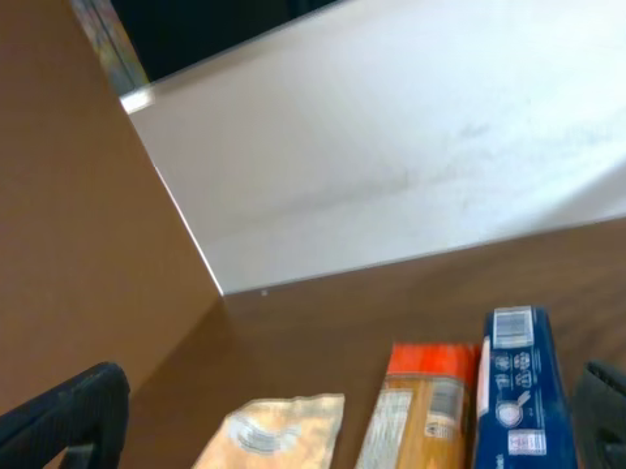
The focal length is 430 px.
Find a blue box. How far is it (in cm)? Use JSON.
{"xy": [524, 430], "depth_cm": 26.4}
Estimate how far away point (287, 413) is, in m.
0.445
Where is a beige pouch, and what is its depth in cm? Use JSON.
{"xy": [275, 435], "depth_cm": 41.7}
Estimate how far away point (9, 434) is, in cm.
6.1
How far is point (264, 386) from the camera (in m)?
0.512
